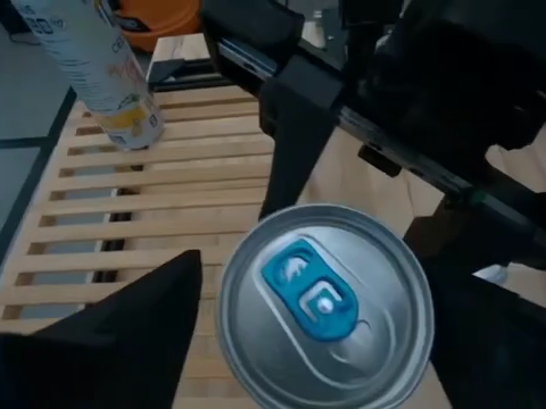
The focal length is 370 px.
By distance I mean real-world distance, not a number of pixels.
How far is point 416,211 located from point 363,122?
1.207ft

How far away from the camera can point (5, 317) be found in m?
0.281

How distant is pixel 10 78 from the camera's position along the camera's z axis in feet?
7.676

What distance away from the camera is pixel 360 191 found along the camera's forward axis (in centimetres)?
50.3

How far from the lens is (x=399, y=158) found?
15.0 cm

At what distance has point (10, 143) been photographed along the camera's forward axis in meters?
1.991

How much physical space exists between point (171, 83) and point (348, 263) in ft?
2.098

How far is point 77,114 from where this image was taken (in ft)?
1.313

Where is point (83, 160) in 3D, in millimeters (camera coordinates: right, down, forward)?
(-184, -43, 359)

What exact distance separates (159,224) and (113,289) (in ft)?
0.201

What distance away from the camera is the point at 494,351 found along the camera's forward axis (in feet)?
0.231

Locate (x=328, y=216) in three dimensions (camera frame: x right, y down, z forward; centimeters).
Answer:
(1.4, 0.3, 9.3)

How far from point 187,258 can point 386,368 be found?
55 millimetres

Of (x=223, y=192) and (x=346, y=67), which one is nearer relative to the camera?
(x=346, y=67)

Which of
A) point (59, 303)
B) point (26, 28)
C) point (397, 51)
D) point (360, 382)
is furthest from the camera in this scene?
point (26, 28)

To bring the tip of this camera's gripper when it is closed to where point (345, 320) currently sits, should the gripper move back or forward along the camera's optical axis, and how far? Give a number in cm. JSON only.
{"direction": "back", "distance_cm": 2.7}

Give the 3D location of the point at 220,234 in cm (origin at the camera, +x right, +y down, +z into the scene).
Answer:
(-4.2, 2.4, 29.7)

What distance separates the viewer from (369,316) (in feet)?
0.277

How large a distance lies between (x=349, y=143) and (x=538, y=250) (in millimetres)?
441

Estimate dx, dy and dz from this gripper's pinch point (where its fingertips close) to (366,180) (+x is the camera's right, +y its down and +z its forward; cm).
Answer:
(11.9, -5.4, 40.3)

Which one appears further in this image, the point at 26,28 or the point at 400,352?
the point at 26,28

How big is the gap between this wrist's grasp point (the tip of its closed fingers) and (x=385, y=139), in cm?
6.7

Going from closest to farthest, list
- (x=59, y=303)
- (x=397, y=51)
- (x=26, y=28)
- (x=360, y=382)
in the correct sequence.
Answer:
(x=360, y=382) < (x=397, y=51) < (x=59, y=303) < (x=26, y=28)

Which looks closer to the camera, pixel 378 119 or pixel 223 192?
pixel 378 119

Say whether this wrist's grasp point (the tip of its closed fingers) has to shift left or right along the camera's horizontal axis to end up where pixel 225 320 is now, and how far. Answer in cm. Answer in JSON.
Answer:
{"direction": "left", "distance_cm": 2.3}

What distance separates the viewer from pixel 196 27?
2161 millimetres

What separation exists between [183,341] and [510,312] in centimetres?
7.0
